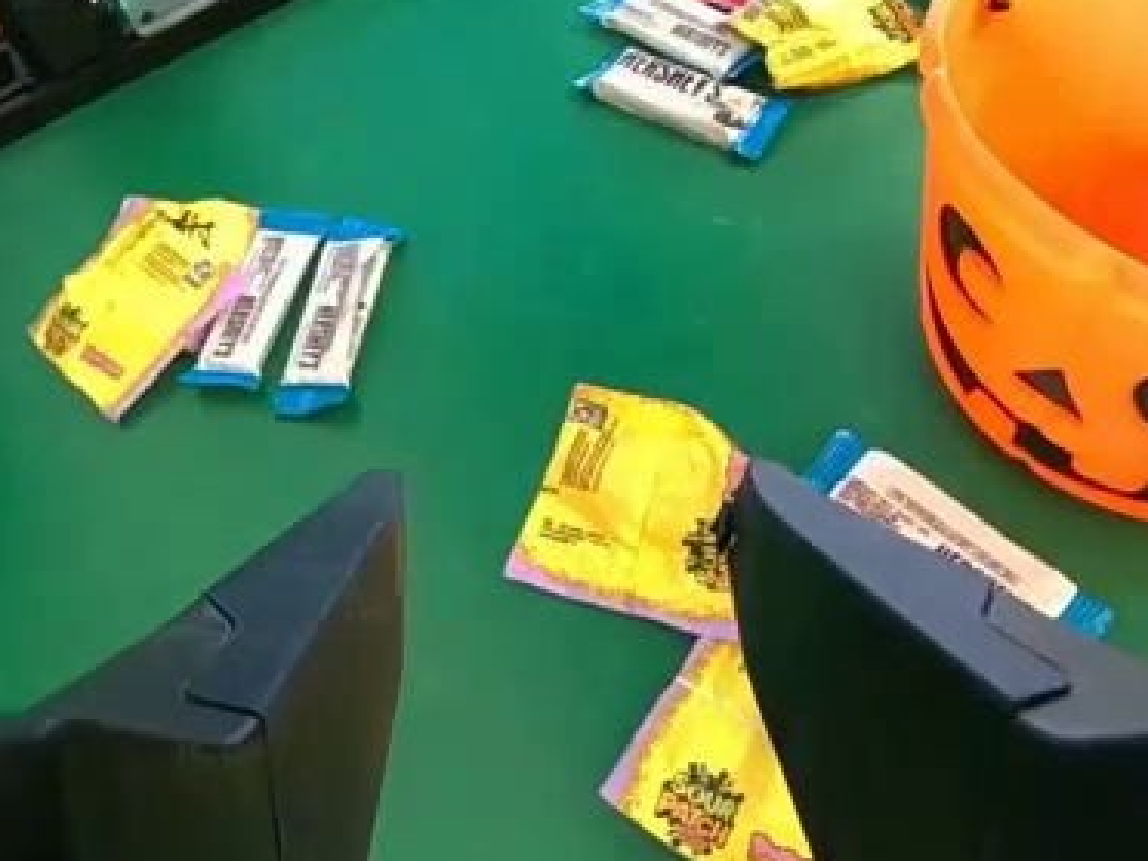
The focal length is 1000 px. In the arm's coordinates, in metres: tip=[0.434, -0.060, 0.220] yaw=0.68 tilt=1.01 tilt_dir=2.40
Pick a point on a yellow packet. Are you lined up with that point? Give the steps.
Yellow packet: at (695, 785)
Going straight down, the gripper lands at: (695, 845)
Error right in the picture: about 0.002 m
Error up in the picture: about 0.015 m
Picture right, in the arm's axes = (cos(yaw), sin(yaw)) = (cos(0.68), sin(0.68)) = (0.778, 0.629)
Picture up, in the arm's axes = (-sin(yaw), cos(yaw)) = (-0.629, 0.778)
Move = error right * picture right + error up * picture up = 0.002 * (0.778, 0.629) + 0.015 * (-0.629, 0.778) = (-0.008, 0.013) m
Goal = tip + move = (0.434, -0.060) + (-0.008, 0.013) = (0.426, -0.047) m
Distance to move = sqrt((-0.008)^2 + 0.013^2) = 0.015 m
Lined up (within 0.02 m)? 0.015 < 0.02, so yes
